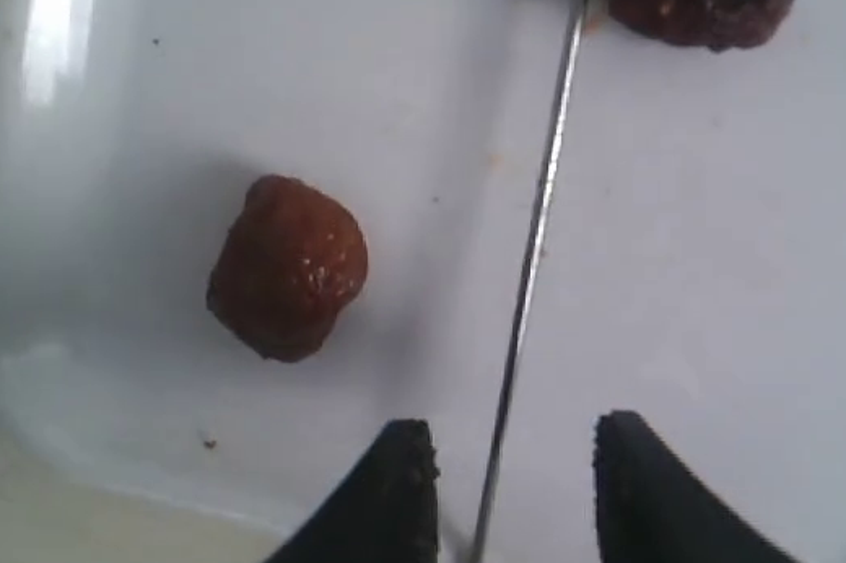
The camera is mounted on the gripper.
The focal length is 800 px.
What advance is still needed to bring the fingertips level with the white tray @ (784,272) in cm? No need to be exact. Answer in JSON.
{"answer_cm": 3}
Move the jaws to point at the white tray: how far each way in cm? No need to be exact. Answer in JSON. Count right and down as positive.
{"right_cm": 5, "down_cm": -2}
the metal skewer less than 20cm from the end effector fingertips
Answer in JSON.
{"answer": true}
